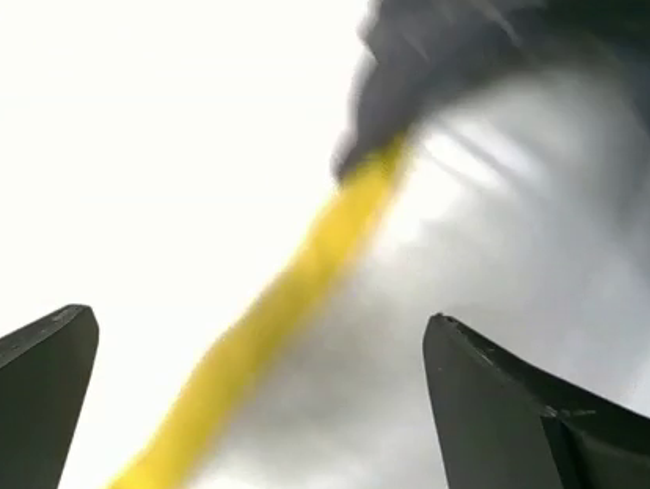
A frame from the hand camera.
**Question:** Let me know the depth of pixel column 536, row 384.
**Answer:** Depth: 100 millimeters.

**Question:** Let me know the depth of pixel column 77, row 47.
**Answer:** Depth: 500 millimeters.

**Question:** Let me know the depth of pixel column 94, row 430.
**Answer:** Depth: 469 millimeters.

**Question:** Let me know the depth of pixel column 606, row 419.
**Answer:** Depth: 85 millimeters.

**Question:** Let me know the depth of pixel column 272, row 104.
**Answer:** Depth: 466 millimeters.

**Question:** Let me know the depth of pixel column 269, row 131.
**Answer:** Depth: 465 millimeters.

